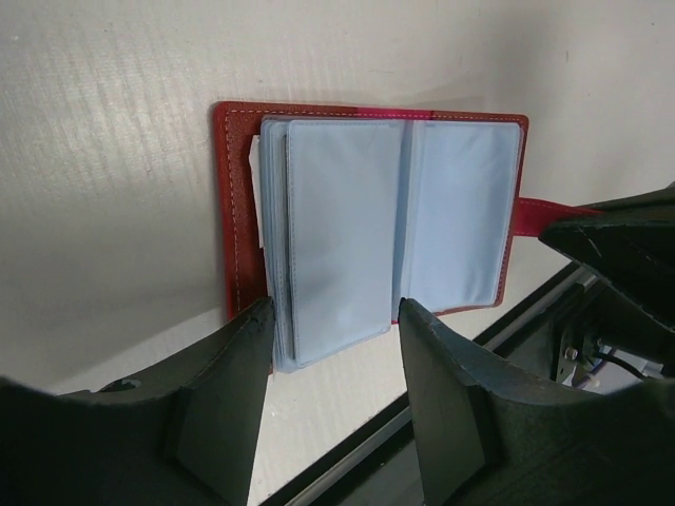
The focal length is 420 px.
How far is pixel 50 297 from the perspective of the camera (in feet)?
0.365

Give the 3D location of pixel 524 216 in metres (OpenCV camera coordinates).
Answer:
(0.097, -0.023, 0.216)

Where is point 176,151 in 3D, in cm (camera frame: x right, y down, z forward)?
(-4.9, -3.2, 12.3)

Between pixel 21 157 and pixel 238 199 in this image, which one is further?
pixel 238 199

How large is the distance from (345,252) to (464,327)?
138 mm

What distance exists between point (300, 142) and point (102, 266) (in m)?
0.071

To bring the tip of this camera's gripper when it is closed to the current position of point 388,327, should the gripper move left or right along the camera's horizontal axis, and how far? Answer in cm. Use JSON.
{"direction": "right", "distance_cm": 2.5}

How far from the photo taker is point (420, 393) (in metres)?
0.110

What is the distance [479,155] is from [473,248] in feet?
0.153

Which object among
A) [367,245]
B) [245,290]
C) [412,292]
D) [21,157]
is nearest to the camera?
[21,157]

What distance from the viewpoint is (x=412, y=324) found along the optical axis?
12.1cm

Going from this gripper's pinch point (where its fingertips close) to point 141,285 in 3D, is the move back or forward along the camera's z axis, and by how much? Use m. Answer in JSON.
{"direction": "back", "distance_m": 0.023}

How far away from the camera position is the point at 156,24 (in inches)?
4.38

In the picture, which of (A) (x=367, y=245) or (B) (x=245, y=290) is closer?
(B) (x=245, y=290)

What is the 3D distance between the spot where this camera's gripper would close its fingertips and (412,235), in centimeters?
6.0

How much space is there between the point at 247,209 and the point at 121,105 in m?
0.047

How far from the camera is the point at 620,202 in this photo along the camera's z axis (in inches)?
7.93

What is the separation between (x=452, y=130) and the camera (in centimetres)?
18.6

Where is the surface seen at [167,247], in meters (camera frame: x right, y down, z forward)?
(-0.054, -0.004, 0.129)

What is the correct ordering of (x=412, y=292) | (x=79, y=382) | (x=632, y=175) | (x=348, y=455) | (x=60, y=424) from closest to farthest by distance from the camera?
(x=60, y=424) < (x=79, y=382) < (x=412, y=292) < (x=348, y=455) < (x=632, y=175)

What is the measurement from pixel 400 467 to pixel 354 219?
0.175 meters

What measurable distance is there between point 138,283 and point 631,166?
455mm

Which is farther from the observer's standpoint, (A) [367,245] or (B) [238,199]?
(A) [367,245]

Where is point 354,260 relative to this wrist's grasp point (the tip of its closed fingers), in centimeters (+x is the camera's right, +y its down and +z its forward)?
(0.8, -1.7, 1.9)

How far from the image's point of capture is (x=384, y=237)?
0.581 feet

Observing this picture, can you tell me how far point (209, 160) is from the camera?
13.0 centimetres

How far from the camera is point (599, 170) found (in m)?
0.350
